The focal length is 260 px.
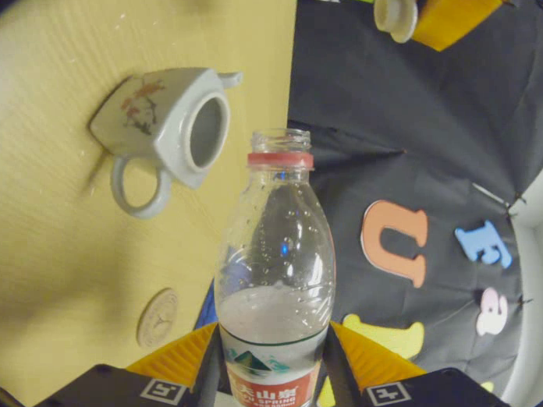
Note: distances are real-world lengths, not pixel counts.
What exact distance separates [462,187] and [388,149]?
1.550ft

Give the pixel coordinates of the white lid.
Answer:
(395, 13)

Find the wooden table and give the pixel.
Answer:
(35, 240)

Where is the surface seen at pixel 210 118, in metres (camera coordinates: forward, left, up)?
(0.154, 0.041, 0.065)

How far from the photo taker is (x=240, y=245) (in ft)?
0.354

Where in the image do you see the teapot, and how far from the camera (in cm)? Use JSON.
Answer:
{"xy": [164, 124], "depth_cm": 10.7}

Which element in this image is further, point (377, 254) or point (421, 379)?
point (377, 254)

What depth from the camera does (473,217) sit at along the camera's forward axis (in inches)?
37.15

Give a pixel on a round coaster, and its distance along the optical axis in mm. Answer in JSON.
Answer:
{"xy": [157, 316], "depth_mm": 273}

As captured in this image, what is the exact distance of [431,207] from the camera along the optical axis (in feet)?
3.031

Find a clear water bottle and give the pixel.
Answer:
(277,271)

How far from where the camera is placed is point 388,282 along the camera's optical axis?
71.6 cm

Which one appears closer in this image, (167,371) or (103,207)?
(167,371)

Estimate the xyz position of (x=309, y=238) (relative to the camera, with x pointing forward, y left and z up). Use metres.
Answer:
(0.107, -0.016, -0.017)

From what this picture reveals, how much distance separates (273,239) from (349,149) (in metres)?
1.046

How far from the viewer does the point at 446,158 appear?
3.219 ft

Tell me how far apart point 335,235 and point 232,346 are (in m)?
0.726

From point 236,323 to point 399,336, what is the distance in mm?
761

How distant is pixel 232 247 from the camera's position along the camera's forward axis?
0.362 ft

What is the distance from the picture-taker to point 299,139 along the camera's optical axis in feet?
0.367

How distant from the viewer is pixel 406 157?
1.037 m

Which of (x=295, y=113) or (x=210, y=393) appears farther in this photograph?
(x=295, y=113)
